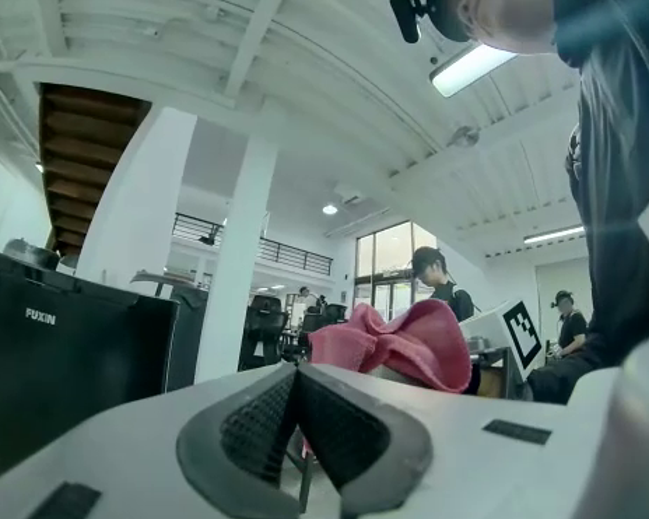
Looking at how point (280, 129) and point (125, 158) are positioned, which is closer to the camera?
point (125, 158)

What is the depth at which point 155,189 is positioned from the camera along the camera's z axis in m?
1.878

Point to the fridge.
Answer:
[52, 368]

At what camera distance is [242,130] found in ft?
5.204

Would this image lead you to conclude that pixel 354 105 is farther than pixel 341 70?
Yes

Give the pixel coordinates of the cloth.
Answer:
[393, 343]

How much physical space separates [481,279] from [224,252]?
5.435m

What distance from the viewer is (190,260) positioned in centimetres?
591.0

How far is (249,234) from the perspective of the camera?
1287mm

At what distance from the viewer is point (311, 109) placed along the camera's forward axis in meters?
1.665

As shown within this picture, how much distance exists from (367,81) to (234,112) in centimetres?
108.5

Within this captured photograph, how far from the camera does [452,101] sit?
55.09 inches

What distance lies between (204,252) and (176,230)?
3.845ft

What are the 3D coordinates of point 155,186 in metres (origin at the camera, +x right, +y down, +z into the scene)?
(-1.844, -0.827, 1.830)

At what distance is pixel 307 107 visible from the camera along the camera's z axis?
164.1 cm

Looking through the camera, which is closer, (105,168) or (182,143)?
(105,168)

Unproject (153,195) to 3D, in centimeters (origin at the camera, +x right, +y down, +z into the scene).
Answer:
(-187.3, -73.0, 182.6)

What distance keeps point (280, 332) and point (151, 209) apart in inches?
82.83

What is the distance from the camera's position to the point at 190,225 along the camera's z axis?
594.4 cm
